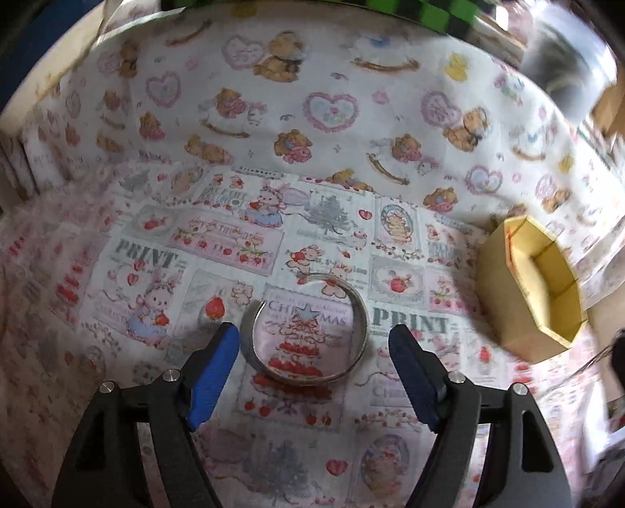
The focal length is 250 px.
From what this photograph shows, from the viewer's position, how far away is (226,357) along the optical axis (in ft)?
0.307

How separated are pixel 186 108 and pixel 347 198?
148 millimetres

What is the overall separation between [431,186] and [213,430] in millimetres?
219

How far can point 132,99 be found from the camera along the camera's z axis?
133 millimetres

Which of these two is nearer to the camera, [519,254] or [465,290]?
[465,290]

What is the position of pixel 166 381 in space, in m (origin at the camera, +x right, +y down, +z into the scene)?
(-0.050, 0.043, 0.064)

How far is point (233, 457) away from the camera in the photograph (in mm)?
81

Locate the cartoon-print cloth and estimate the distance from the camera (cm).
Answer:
(218,251), 14.1 cm

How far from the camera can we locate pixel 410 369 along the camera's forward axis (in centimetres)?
8.5

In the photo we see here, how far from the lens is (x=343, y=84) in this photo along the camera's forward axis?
12.6 centimetres

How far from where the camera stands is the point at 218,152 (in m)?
0.183

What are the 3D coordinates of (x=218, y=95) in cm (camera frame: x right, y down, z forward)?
(-6.6, -11.3, 13.8)

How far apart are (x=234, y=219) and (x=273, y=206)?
0.030 meters

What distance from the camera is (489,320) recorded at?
142 mm

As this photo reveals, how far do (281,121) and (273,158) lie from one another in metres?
0.034

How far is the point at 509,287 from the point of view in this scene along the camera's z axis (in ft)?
0.407

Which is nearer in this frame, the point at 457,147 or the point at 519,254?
the point at 457,147
